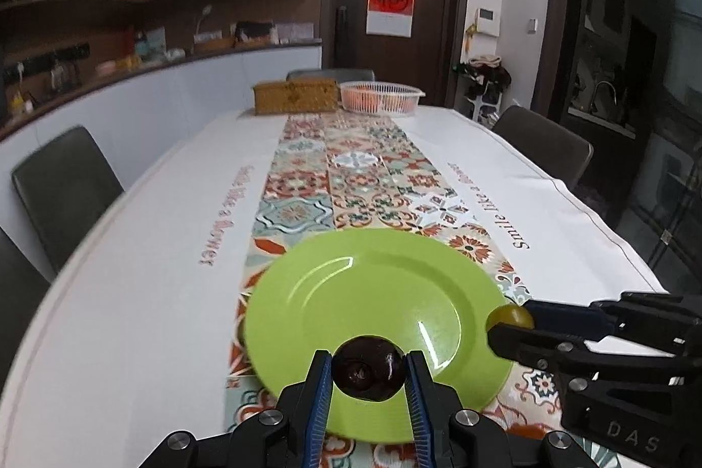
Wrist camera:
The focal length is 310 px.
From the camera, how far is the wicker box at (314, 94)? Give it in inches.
31.3 inches
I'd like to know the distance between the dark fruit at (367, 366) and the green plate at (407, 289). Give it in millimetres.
179 millimetres
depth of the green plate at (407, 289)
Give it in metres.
0.286 metres
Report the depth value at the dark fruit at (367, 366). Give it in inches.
4.4 inches
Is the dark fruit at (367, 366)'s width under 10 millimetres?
No
